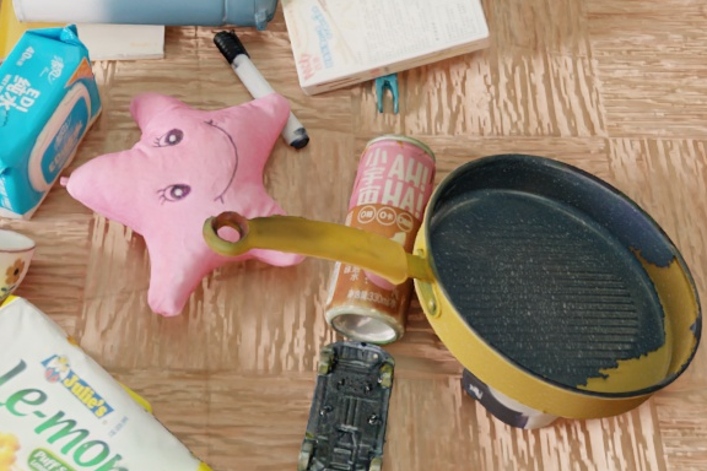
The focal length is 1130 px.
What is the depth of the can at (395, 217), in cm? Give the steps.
Edges: (399, 134), (358, 341)
Actual size across the view ≈ 15.2 cm
Size in the image = √((399 − 358)² + (341 − 134)²) = 211 px
Depth = focal length × actual size ÷ size in the image = 1130 × 15.2 ÷ 211 = 81.4 cm
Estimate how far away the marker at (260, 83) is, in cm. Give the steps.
Edges: (218, 31), (304, 147)
Actual size across the view ≈ 11.8 cm
Size in the image = √((304 − 218)² + (147 − 31)²) = 144 px
Depth = focal length × actual size ÷ size in the image = 1130 × 11.8 ÷ 144 = 92.6 cm
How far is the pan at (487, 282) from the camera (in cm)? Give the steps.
Edges: (205, 223), (699, 338)
Actual size across the view ≈ 33.0 cm
Size in the image = √((699 − 205)² + (338 − 223)²) = 507 px
Depth = focal length × actual size ÷ size in the image = 1130 × 33.0 ÷ 507 = 73.6 cm
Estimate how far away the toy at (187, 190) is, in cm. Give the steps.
Edges: (279, 95), (154, 311)
Actual size across the view ≈ 18.4 cm
Size in the image = √((279 − 154)² + (311 − 95)²) = 250 px
Depth = focal length × actual size ÷ size in the image = 1130 × 18.4 ÷ 250 = 83.2 cm
